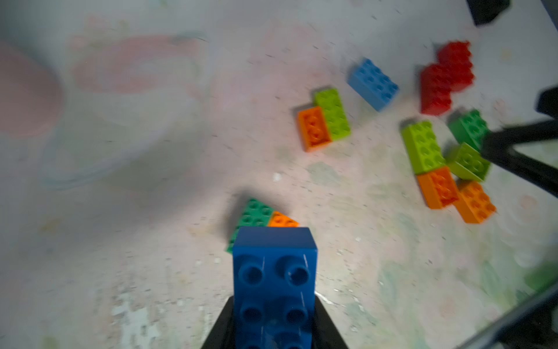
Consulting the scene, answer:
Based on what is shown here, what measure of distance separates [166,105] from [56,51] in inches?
6.36

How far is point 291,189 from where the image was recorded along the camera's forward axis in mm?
267

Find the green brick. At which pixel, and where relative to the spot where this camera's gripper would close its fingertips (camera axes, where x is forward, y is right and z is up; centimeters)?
[255, 213], offset (12.7, -2.0, 2.2)

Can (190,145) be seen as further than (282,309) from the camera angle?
Yes

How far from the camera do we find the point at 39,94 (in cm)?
21.9

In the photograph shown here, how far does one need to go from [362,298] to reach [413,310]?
0.241 ft

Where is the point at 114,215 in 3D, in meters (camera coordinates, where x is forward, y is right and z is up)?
(0.249, -0.201, -0.035)

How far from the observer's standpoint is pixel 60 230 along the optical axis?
243 millimetres

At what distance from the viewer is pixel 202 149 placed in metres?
0.264

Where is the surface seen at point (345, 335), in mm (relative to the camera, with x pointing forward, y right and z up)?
(255, 96, -182)

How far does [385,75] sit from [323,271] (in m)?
0.261

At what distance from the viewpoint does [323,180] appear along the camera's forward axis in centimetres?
27.2

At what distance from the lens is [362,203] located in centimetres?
27.3

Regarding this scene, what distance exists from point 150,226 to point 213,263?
0.302 feet

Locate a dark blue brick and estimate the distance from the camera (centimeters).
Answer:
(274, 271), 7.2 centimeters

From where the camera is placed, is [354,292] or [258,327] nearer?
[258,327]

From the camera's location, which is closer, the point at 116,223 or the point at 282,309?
the point at 282,309

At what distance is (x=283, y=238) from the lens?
78 millimetres

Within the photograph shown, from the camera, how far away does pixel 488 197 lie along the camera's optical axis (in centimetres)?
27.0
